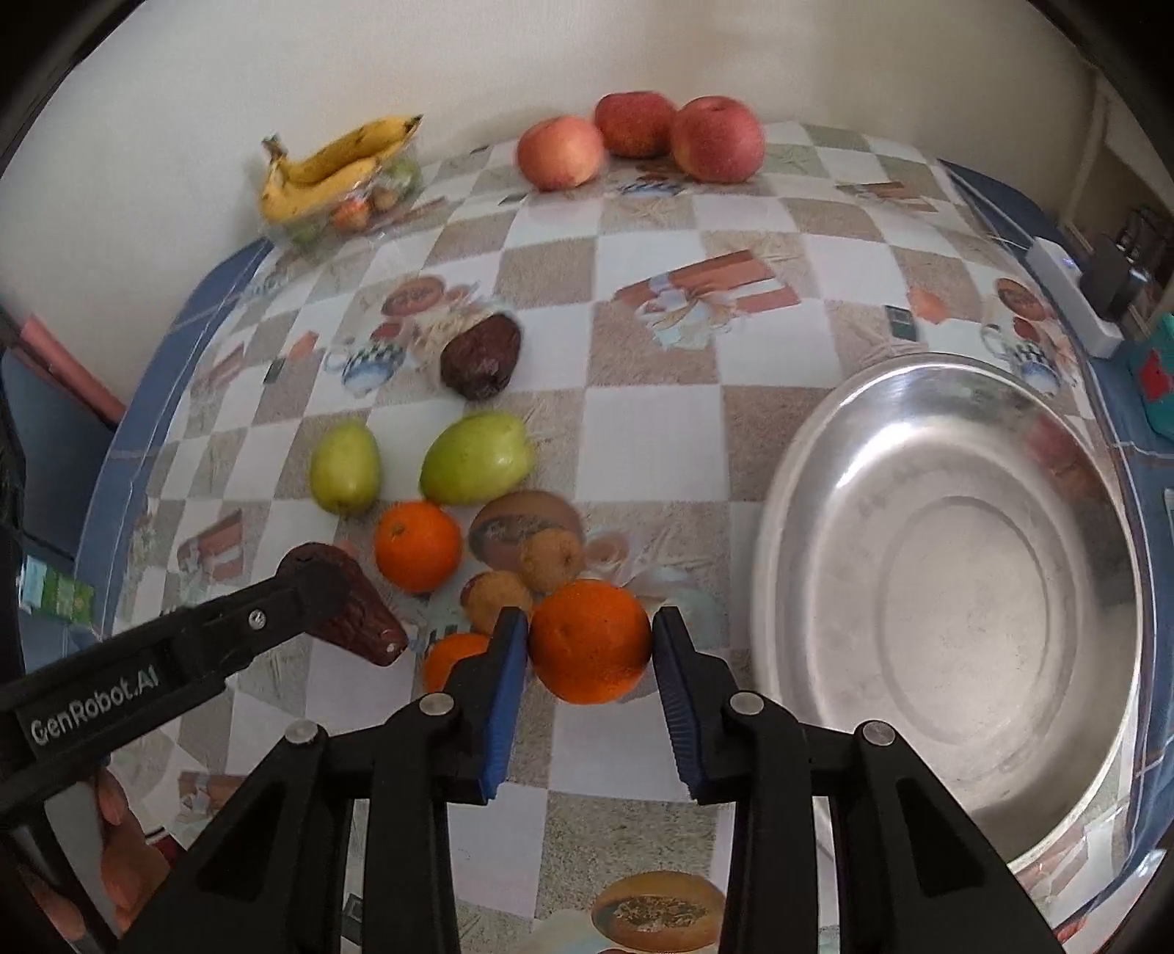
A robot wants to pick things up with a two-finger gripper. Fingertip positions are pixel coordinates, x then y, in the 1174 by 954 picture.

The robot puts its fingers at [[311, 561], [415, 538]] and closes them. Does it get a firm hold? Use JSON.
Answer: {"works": false, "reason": "misses"}

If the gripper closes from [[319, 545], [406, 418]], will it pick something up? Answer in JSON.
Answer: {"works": true}

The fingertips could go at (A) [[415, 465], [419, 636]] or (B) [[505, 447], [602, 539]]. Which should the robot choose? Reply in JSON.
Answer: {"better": "A", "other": "finger_hits_object"}

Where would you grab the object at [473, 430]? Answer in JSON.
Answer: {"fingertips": [[411, 465], [512, 559]]}

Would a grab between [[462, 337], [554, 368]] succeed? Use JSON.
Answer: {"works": true}

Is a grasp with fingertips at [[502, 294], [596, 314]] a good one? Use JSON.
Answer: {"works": false, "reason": "misses"}

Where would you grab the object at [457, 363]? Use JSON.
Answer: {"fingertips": [[467, 420], [516, 309]]}

